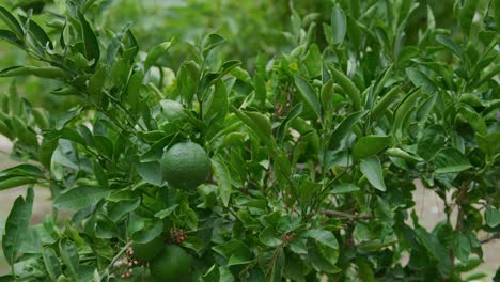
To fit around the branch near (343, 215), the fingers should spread 0.6 cm.
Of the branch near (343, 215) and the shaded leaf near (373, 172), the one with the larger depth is the branch.
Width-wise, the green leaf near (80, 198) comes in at 2.5 cm.
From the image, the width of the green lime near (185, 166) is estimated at 5.1 cm.
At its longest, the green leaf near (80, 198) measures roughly 6.4 cm.
